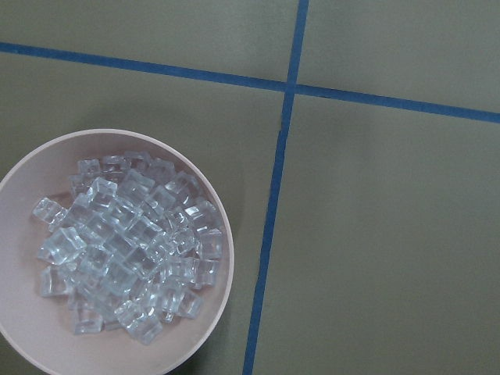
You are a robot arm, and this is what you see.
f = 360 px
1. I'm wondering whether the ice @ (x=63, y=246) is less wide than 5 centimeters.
Yes
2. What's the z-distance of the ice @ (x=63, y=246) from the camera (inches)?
12.5 inches
